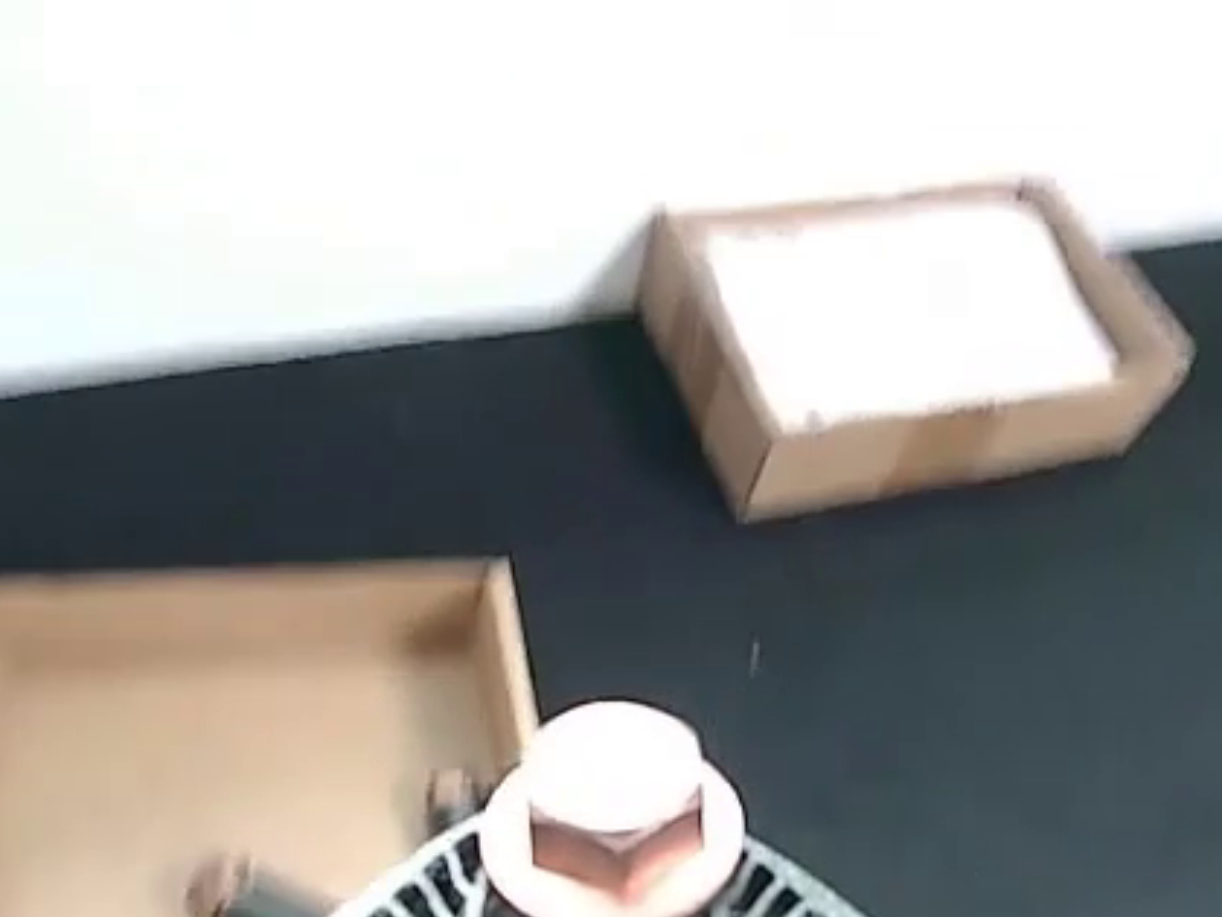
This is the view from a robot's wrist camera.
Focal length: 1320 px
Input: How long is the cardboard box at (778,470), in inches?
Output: It's about 8.7 inches long.
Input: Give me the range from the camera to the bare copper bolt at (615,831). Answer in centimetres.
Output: Approximately 11.2 centimetres.
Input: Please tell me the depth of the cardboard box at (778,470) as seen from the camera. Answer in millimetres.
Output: Depth: 513 millimetres.
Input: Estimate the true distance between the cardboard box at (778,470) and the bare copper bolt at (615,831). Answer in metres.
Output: Roughly 0.410 metres in a straight line.
